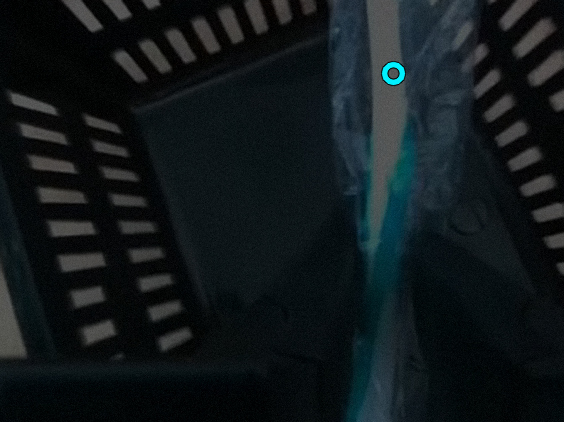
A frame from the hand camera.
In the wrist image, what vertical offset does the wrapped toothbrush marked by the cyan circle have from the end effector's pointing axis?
39 mm up

